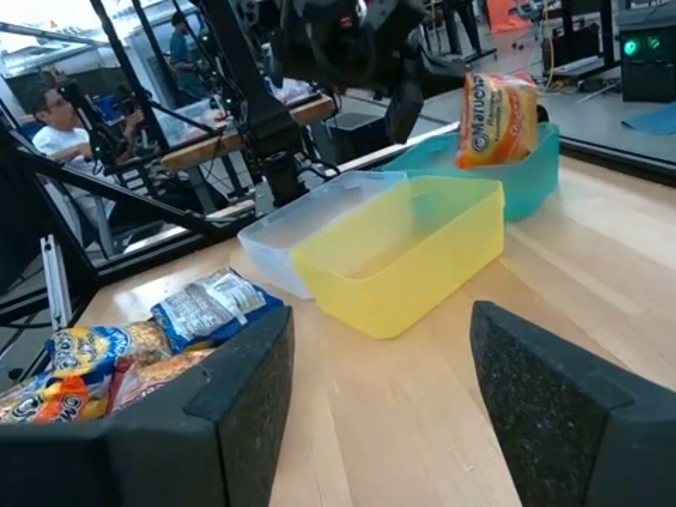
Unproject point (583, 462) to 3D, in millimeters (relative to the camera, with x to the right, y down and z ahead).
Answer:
(35, 30, 64)

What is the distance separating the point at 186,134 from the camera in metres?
2.207

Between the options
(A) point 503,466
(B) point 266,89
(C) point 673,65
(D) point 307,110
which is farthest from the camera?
(C) point 673,65

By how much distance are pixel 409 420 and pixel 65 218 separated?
0.670 metres

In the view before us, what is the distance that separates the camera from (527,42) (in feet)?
16.780

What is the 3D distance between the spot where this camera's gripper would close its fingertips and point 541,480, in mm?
45

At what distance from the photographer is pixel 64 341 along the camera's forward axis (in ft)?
1.372

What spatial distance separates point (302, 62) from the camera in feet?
1.490

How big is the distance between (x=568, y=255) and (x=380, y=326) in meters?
0.184

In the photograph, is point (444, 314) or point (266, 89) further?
point (266, 89)

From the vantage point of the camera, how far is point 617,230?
1.375ft

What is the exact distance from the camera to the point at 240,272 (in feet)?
2.071

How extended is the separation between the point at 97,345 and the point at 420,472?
310 millimetres

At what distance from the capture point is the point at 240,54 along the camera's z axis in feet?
2.117

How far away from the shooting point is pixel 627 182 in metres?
0.489

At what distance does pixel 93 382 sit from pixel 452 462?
0.972 ft

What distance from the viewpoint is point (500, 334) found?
8.8 centimetres

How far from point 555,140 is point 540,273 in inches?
7.31

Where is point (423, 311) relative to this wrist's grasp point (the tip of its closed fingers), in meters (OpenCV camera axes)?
(0.063, 0.032, 0.287)

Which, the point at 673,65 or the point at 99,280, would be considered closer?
the point at 99,280

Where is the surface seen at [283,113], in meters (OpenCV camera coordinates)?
(-0.082, -0.211, 0.688)

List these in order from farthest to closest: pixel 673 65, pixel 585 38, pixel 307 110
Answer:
pixel 585 38 > pixel 673 65 > pixel 307 110

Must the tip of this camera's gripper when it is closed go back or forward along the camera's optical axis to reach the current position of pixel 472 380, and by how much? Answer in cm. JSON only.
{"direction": "forward", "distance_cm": 20.9}

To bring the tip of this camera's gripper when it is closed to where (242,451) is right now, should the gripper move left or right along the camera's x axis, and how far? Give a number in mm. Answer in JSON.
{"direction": "left", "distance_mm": 25}

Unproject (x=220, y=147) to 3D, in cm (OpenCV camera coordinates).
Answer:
(-53.4, -48.3, 207.1)

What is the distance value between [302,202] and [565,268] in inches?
12.93

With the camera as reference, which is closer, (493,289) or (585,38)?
(493,289)
